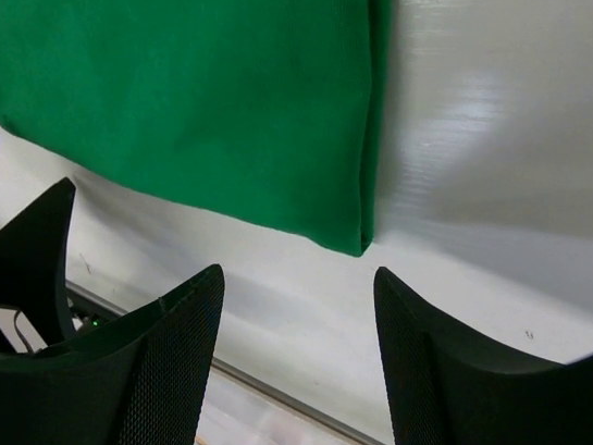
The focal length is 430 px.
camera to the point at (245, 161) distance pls about 16.1 cm
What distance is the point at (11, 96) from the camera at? about 23.3 cm
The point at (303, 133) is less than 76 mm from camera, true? nope
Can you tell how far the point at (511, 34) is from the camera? about 9.8 cm
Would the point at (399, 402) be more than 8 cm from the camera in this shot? yep
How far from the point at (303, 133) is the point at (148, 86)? about 6.7 cm
